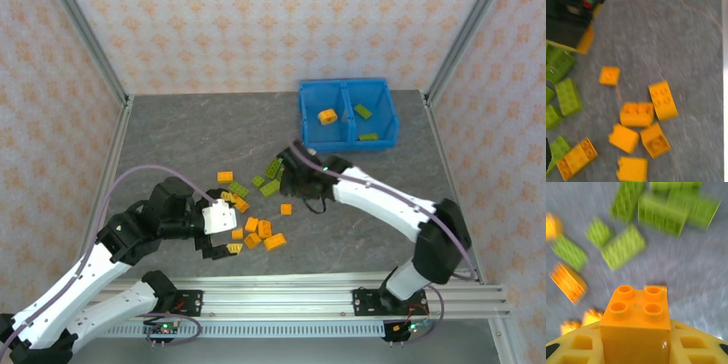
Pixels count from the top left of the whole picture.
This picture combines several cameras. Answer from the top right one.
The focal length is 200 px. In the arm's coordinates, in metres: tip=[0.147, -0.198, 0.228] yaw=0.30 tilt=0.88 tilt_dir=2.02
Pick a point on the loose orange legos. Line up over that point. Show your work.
Loose orange legos: at (636, 114)
Going straight down, the gripper lands at: (677, 156)
Gap right in the picture ≈ -0.056 m
Gap up in the picture ≈ 0.060 m
Picture right, in the arm's axes = (cos(yaw), sin(yaw)) = (cos(0.30), sin(0.30)) = (0.955, 0.296)
Picture up, in the arm's axes = (-sin(yaw), cos(yaw)) = (-0.296, 0.955)
Move = gap right * picture right + gap up * picture up = -0.056 * (0.955, 0.296) + 0.060 * (-0.296, 0.955) = (-0.071, 0.041) m
Goal = tip + move = (0.147, -0.198) + (-0.071, 0.041) = (0.076, -0.157) m
Length of the move = sqrt((-0.071)^2 + 0.041^2) = 0.082 m
Lined up to begin with (within 0.02 m)? 0.082 >= 0.02, so no
